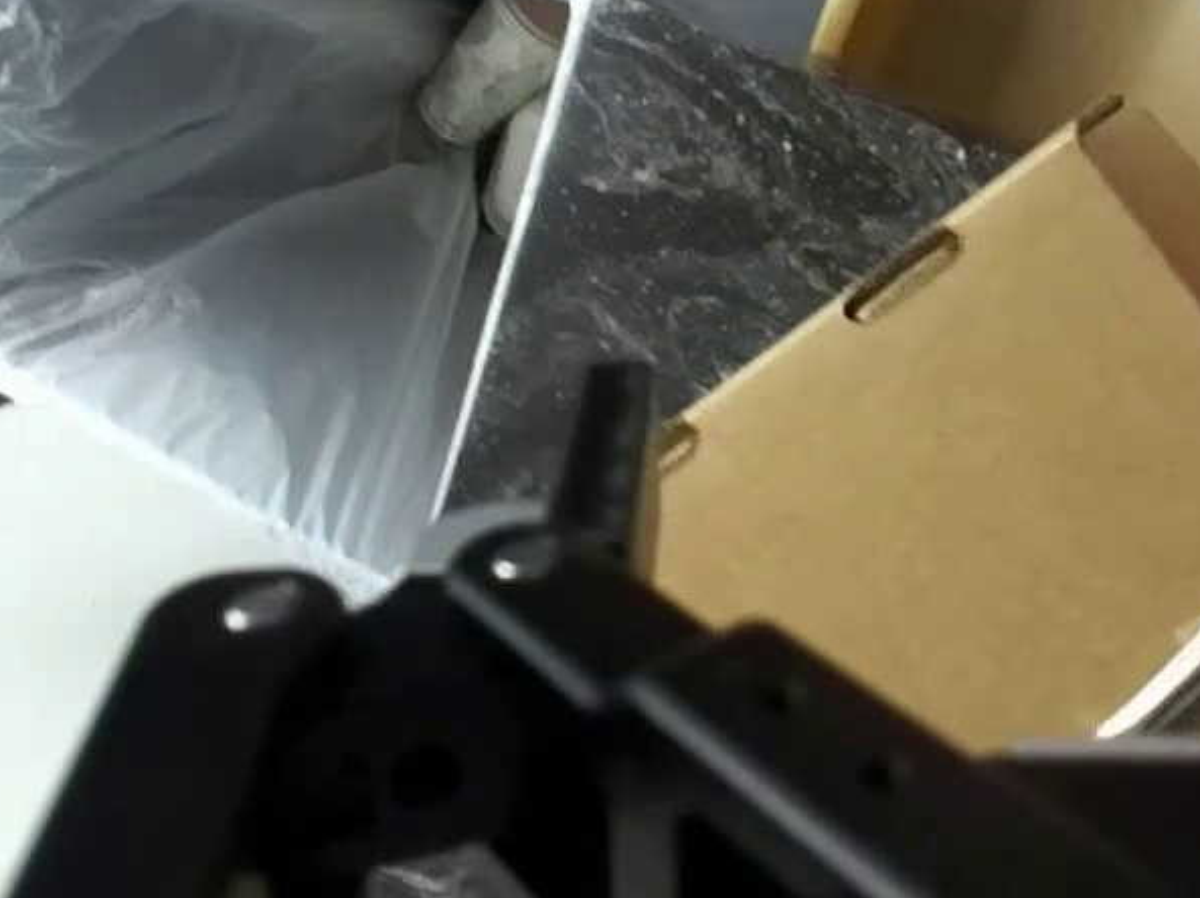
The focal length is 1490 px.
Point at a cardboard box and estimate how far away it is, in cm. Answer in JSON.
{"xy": [1004, 466], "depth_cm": 38.2}
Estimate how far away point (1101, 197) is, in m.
0.358
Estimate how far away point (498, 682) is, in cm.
10.9
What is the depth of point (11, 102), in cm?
81.7
